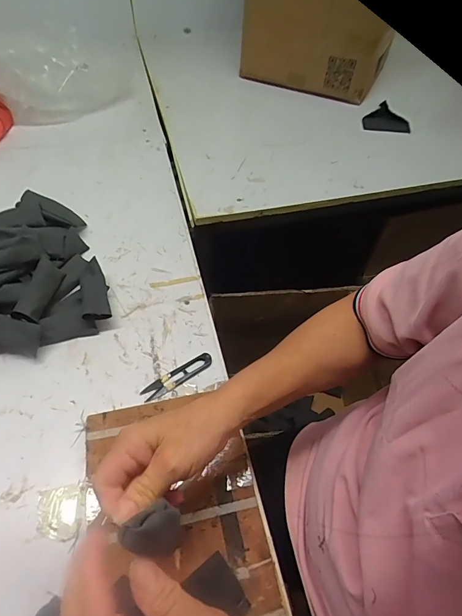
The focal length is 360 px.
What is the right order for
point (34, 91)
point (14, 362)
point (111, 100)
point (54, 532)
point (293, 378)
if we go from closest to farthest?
point (293, 378), point (54, 532), point (14, 362), point (34, 91), point (111, 100)

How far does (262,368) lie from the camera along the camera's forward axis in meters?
0.323

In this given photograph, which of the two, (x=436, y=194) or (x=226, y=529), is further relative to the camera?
(x=436, y=194)

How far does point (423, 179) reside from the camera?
3.038 ft

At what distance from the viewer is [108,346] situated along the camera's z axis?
0.510m

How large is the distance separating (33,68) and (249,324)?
0.759m

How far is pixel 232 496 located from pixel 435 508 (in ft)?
0.708

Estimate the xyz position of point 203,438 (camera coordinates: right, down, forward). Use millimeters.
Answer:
(-20, 96, 267)

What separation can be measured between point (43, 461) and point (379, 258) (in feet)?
2.884

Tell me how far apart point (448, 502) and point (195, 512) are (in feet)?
0.808

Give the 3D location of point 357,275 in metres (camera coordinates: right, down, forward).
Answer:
(0.347, -0.089, 1.001)

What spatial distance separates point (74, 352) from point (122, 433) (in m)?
0.271

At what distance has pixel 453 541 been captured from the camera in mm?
231

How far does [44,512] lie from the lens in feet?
1.273

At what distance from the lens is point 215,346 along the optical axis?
519 mm

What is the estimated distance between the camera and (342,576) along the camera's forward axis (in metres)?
0.321

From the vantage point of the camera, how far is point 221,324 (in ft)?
3.328

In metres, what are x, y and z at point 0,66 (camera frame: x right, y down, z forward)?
(-0.450, -0.473, 0.716)

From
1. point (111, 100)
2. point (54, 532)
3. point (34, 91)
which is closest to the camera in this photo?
point (54, 532)

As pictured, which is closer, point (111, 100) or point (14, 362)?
point (14, 362)

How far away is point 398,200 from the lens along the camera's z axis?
774mm

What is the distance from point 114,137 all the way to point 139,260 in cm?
34.6

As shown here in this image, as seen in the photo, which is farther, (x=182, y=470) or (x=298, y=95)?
(x=298, y=95)
